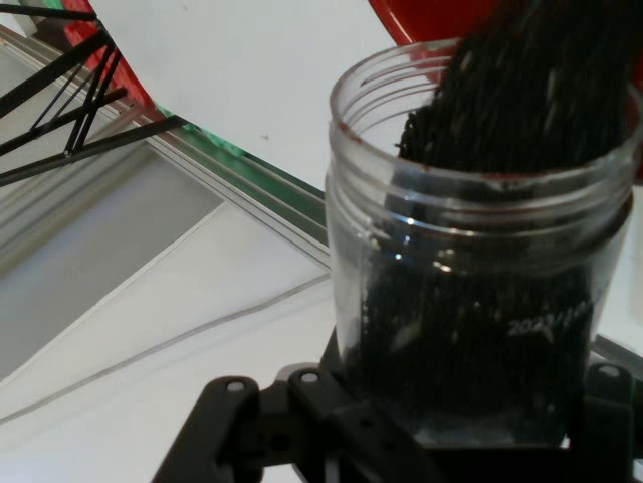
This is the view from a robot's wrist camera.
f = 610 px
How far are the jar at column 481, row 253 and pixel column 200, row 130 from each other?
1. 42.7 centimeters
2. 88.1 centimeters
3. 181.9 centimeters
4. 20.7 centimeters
2
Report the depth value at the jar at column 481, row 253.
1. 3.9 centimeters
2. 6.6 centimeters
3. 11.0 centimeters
3
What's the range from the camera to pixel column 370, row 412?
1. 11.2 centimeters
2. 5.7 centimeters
1
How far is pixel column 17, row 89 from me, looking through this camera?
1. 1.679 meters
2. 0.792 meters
2
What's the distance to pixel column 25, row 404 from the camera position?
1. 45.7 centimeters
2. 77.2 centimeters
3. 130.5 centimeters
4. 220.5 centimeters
2
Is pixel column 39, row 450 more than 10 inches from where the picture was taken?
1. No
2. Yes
2
